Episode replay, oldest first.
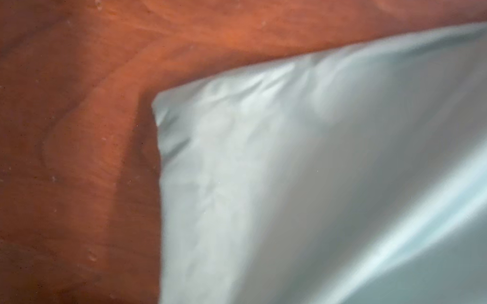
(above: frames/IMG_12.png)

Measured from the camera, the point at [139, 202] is 4.4 inches away.
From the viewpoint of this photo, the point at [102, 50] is 3.8 inches away.
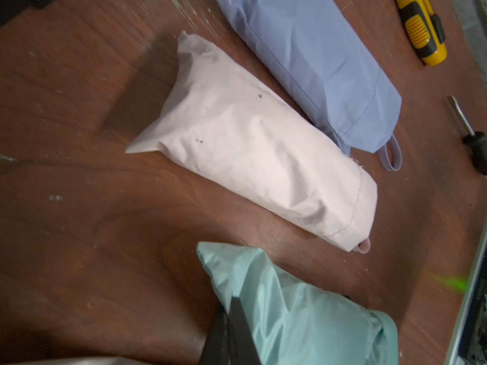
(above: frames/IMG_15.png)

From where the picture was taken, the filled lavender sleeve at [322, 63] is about 6.2 inches away.
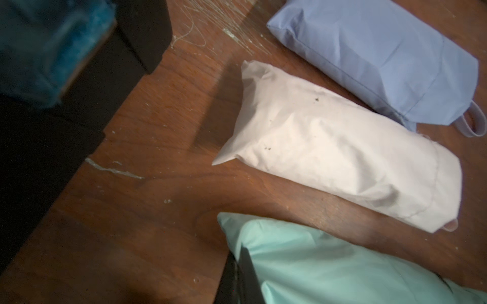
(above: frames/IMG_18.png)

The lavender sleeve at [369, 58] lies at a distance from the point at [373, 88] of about 0.9 inches.
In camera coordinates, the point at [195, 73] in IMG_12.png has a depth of 3.8 inches.
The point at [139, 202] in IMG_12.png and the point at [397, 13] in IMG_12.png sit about 3.7 inches from each other.
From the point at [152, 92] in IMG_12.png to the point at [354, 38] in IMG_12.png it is 2.3 inches.
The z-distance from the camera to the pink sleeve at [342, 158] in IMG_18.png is 4.6 inches.
